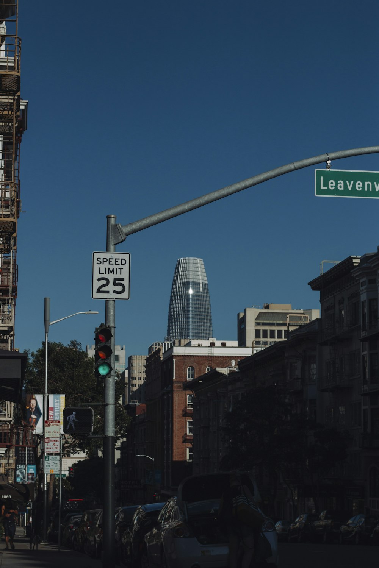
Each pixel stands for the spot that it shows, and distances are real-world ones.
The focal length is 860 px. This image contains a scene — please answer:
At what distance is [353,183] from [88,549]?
17.2m

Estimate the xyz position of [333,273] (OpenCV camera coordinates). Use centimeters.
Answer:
(1050, -73, 6250)

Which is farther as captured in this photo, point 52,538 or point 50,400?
point 52,538

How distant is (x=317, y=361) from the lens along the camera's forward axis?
63.8 meters

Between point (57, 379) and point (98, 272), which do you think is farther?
point (57, 379)

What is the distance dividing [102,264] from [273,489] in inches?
2211

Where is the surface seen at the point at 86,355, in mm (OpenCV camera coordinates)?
(-8373, 5844, 69688)

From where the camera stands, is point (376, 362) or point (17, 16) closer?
point (17, 16)

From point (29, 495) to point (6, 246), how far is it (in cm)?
1080

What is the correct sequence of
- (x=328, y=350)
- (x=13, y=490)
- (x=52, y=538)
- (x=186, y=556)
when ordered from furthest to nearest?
(x=328, y=350)
(x=52, y=538)
(x=13, y=490)
(x=186, y=556)

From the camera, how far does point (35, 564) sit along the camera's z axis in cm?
2053

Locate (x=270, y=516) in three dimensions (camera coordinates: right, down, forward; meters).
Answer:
(6.38, 18.33, 67.50)

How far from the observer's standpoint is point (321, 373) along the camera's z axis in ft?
207

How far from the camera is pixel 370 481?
54.5 meters

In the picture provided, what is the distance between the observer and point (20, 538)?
49.0m

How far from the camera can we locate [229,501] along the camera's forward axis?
13117 millimetres

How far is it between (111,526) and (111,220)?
533cm

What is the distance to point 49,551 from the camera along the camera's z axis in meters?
29.7

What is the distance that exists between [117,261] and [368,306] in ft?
139

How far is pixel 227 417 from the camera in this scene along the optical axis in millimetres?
60375

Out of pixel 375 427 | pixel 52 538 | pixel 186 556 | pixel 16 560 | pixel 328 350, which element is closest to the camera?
pixel 186 556

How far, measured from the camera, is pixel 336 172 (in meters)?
15.5

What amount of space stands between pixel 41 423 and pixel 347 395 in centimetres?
2491
